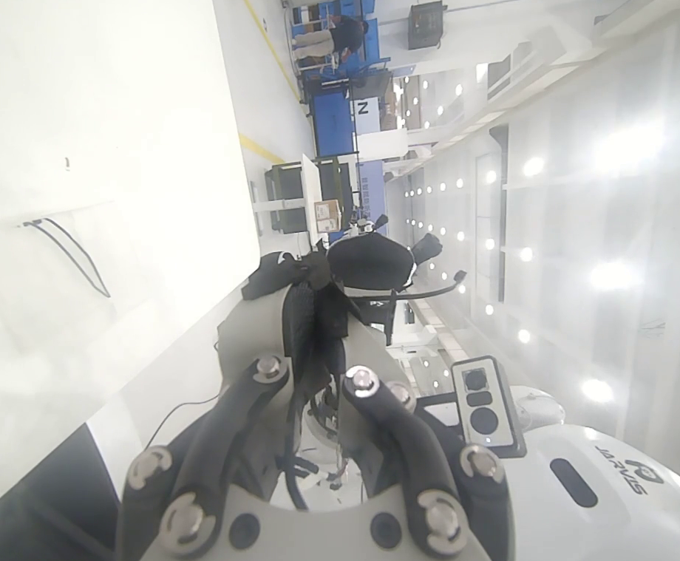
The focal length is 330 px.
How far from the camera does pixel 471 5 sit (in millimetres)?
4690

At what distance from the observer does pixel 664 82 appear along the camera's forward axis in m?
3.841

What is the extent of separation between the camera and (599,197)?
14.693 ft

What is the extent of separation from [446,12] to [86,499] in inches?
241.71

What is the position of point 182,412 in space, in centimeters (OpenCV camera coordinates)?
(-75.7, 63.1, 150.4)

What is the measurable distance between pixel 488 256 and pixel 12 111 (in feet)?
22.236

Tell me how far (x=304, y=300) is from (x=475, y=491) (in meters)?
0.075

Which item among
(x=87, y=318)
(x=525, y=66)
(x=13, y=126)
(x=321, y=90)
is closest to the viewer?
(x=13, y=126)

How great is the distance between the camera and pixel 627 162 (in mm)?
4176

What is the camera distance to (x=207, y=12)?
64.4 cm

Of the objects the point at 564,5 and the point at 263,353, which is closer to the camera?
the point at 263,353

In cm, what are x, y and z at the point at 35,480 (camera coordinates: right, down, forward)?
(-53.6, 35.1, 53.5)

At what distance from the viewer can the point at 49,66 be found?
276 millimetres

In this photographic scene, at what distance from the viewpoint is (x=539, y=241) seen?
532.9 cm

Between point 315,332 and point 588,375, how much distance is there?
5.831m

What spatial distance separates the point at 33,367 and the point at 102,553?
1.960 feet

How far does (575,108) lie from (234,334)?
607.9 centimetres

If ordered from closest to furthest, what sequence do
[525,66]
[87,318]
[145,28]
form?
[87,318] < [145,28] < [525,66]

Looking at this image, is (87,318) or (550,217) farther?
(550,217)

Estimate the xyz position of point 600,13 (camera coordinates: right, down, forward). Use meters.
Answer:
(3.161, -3.239, 4.380)

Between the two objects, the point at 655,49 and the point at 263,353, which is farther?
the point at 655,49

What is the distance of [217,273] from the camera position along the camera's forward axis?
0.560m

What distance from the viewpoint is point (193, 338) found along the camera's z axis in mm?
1673
